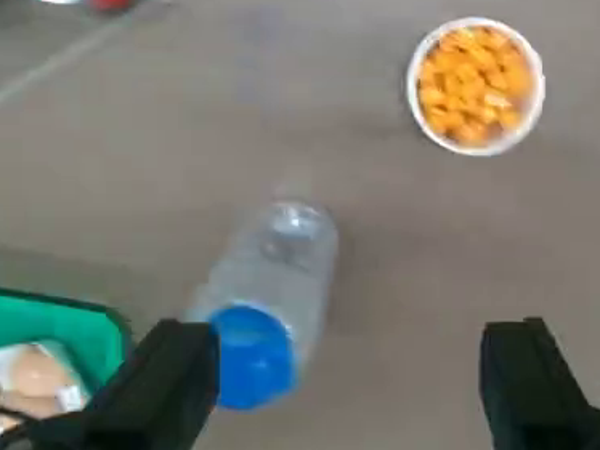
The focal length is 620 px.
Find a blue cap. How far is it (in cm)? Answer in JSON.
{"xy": [257, 369], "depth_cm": 37.4}
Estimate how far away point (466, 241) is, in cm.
62.2
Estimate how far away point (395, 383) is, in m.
0.65
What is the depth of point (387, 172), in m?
0.61
